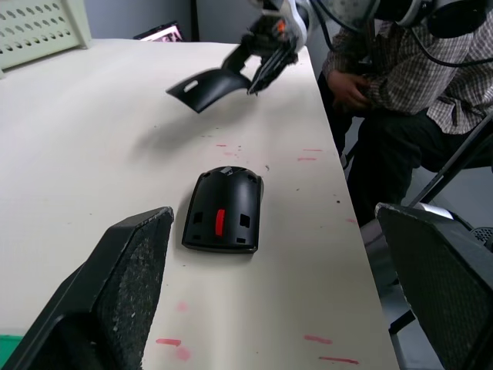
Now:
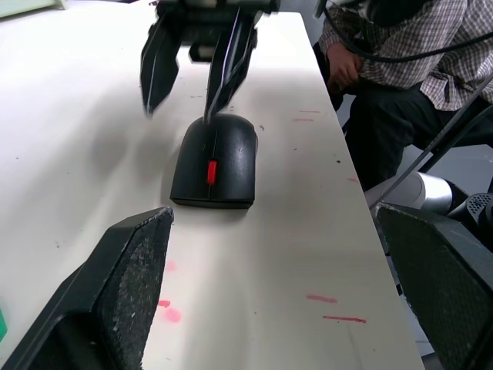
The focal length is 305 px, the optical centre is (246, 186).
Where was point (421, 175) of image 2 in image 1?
[424, 206]
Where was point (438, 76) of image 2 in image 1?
[445, 100]
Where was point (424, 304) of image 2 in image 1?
on the gripper
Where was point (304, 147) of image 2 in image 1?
[306, 188]
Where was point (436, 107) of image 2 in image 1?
[443, 131]
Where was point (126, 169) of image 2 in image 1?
hidden
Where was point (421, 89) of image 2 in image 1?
[428, 113]
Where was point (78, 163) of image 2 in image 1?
[100, 205]
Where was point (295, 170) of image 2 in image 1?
[297, 212]
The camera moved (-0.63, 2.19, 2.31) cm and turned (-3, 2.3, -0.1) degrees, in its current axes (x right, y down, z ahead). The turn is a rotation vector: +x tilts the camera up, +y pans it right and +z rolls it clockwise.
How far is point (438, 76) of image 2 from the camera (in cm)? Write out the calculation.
In image 1: (445, 100)
Lens distortion: small
Without the rotation = (445, 100) rotated by (3, -2.3, 0.1) degrees = (431, 85)
Parallax in y = 85 - 76 = 9 px, too small to triangulate
Depth by eye ≈ 89.9 cm
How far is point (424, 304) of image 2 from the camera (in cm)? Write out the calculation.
In image 1: it moves with the camera, so can't triangulate
Depth by eye ≈ 7.7 cm
